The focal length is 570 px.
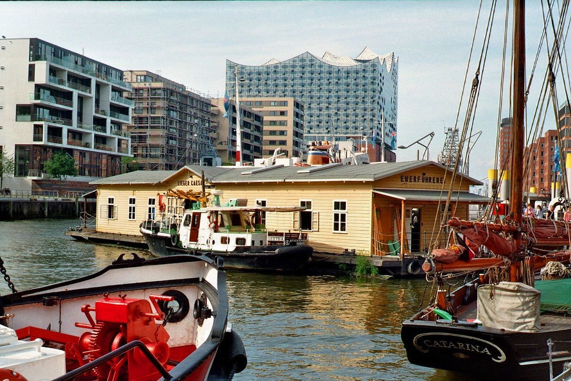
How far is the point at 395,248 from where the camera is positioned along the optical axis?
2316cm

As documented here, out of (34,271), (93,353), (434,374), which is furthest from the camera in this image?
(34,271)

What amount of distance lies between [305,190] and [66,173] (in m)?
56.8

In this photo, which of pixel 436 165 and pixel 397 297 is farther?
pixel 436 165

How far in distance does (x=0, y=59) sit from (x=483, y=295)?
265 feet

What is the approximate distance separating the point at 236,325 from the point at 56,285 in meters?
6.17

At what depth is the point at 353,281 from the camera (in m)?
21.0

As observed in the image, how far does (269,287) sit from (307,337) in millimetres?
6440

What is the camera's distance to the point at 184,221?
25438 mm

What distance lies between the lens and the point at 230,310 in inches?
627

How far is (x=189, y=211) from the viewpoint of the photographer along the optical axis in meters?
25.2

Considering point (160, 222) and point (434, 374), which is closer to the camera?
point (434, 374)

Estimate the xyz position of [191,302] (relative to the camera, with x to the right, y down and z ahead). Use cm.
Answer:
(-153, 182, 937)

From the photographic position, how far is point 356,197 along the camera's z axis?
76.6ft

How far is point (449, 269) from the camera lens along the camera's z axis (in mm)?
9836

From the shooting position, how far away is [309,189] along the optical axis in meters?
25.0

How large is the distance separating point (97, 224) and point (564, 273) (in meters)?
29.4

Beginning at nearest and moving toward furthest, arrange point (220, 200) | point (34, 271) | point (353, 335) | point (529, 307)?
point (529, 307)
point (353, 335)
point (34, 271)
point (220, 200)

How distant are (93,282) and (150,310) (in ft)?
7.32

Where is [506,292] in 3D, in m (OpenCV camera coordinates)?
(3.56, 1.64, 9.23)

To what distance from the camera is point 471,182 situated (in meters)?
26.9

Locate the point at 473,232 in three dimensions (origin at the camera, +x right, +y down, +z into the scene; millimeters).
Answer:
(3196, 718, 9789)

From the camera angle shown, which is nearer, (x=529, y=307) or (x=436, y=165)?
(x=529, y=307)
